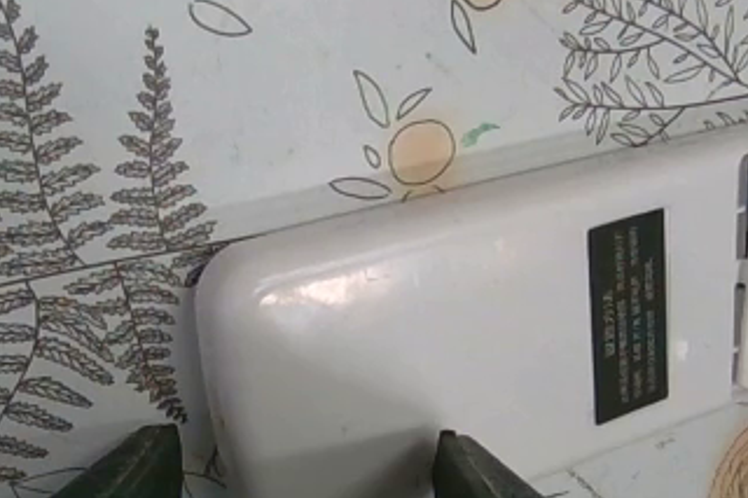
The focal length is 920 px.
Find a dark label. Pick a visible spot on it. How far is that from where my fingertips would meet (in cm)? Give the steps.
Where the fingertips would meet: at (305, 454), depth: about 14.9 cm
Dark label: at (625, 251), depth: about 15.7 cm
Ahead = object depth - fingertip depth = 15.7 - 14.9 = 0.8 cm
Right of the fingertips: about 5.5 cm
Down from the fingertips: about -3.4 cm
Total distance = sqrt(ahead^2 + right^2 + down^2) = sqrt(0.8^2 + 5.5^2 + (-3.4)^2) = 6.5 cm
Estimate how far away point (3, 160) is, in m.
0.129
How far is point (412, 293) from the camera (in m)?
0.142
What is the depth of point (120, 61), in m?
0.132
